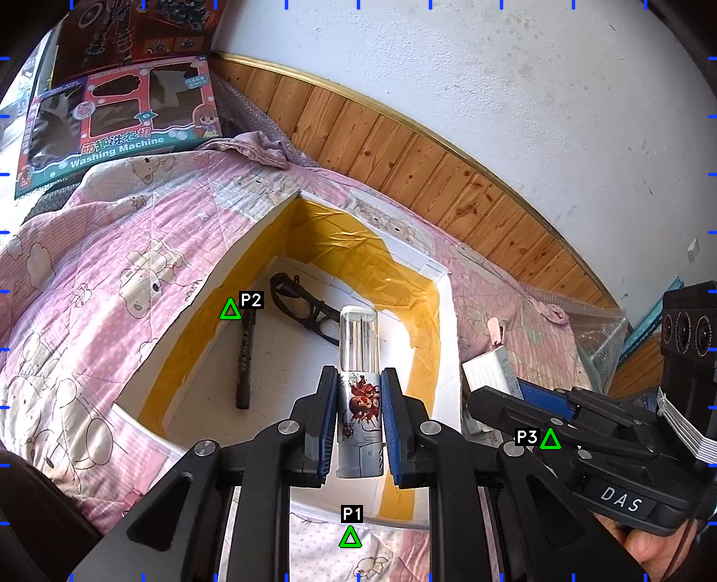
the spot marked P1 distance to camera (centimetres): 20
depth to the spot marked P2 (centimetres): 28
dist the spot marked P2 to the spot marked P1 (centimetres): 27
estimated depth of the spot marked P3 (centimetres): 9
